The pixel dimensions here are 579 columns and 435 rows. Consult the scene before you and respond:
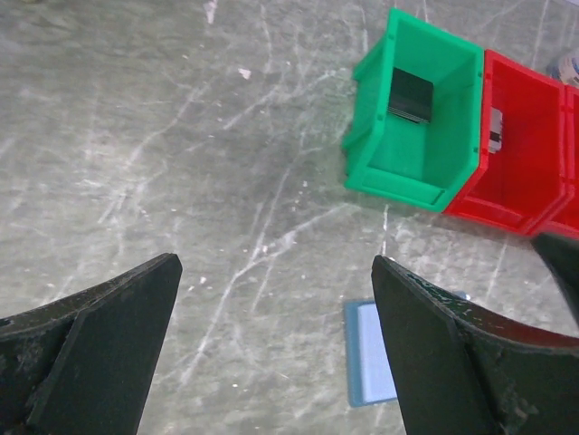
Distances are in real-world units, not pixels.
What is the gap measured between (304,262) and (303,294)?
0.033 m

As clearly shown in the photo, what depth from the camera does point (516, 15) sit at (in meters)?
0.528

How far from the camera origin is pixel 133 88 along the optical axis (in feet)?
1.128

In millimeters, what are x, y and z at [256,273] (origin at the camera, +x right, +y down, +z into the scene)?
(-32, 53, 352)

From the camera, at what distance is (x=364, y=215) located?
39.7 centimetres

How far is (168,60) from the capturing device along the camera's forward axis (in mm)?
359

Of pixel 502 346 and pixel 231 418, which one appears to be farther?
pixel 231 418

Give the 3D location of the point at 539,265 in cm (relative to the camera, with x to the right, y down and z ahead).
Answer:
(33.2, 6.1, 46.3)

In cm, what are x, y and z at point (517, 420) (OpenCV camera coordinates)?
(4.1, 3.6, 6.3)

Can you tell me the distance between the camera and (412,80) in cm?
42.8

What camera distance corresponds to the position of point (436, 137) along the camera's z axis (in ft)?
1.369

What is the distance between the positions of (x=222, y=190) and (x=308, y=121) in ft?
0.415

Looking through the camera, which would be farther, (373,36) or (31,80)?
(373,36)

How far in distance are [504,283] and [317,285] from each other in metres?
0.252

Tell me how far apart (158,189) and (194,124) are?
0.076 meters

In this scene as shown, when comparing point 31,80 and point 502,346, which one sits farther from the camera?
point 31,80

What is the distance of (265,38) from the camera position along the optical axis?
0.395 metres

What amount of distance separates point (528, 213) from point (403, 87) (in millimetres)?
210

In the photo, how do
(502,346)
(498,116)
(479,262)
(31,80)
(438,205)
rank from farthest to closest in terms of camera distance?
(498,116) > (479,262) > (438,205) > (31,80) > (502,346)

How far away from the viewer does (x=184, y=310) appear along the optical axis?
0.326 m

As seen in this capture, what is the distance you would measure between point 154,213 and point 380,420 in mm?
310

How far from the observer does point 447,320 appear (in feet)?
0.288

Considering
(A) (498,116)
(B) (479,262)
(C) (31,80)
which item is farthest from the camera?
(A) (498,116)
